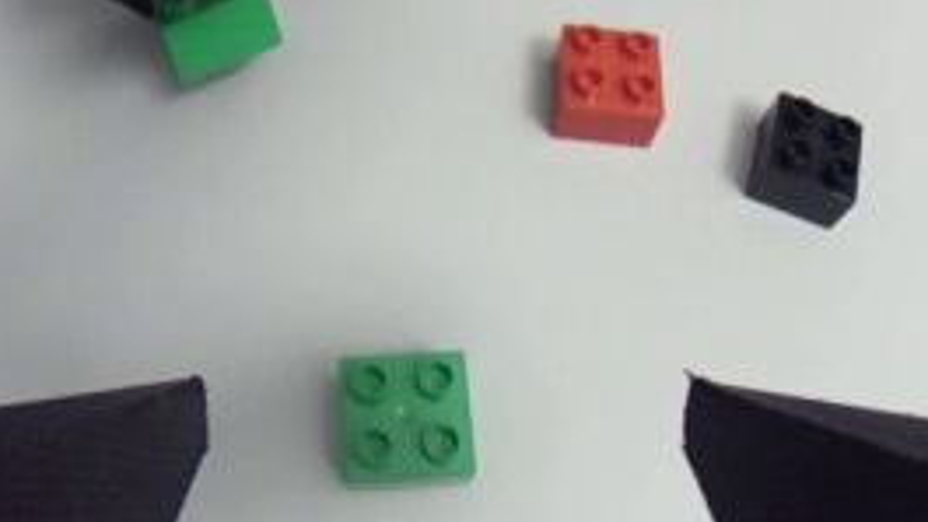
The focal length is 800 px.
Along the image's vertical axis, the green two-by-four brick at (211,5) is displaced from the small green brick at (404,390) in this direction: up.
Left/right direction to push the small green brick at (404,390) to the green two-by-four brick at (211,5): left.
